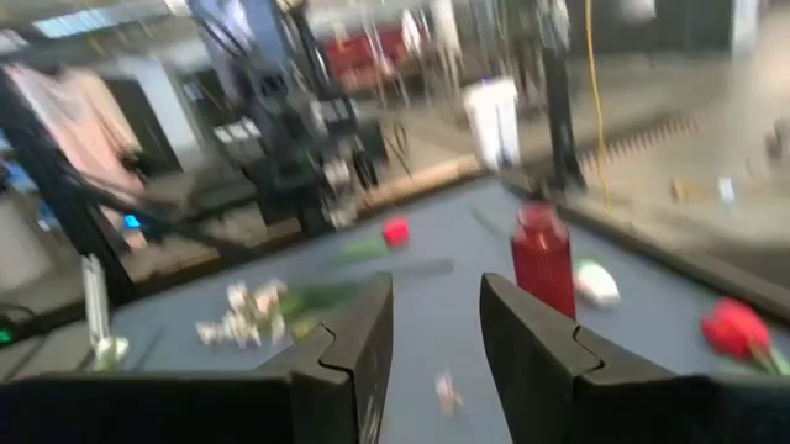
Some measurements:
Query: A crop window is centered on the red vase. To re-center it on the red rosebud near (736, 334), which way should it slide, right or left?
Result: Right
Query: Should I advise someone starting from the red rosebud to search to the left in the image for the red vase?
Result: Yes
